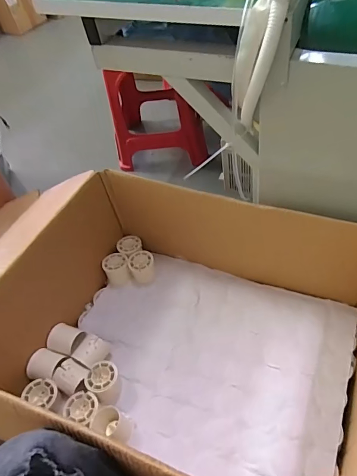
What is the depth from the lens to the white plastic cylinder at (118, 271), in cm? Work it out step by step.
Edges: (112, 253), (119, 286)
True size parallel to the image plane ≈ 7.7 cm
Size in the image = √((119 - 112)² + (286 - 253)²) = 34 px
Focal length ≈ 360 px
Depth = focal length × true size / size in the image = 360 × 7.7 / 34 = 81.5 cm
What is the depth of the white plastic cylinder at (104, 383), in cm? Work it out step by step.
Edges: (104, 360), (104, 405)
True size parallel to the image plane ≈ 8.0 cm
Size in the image = 405 - 360 = 45 px
Depth = focal length × true size / size in the image = 360 × 8.0 / 45 = 64.0 cm
